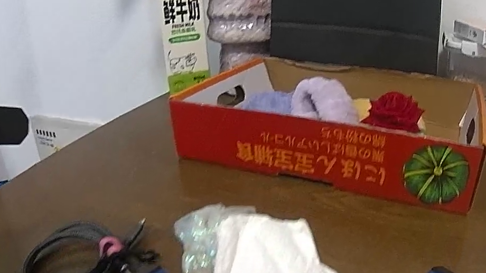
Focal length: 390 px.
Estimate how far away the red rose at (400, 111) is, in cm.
38.2
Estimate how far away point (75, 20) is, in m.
0.848
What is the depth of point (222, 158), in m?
0.413
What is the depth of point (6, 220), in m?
0.324
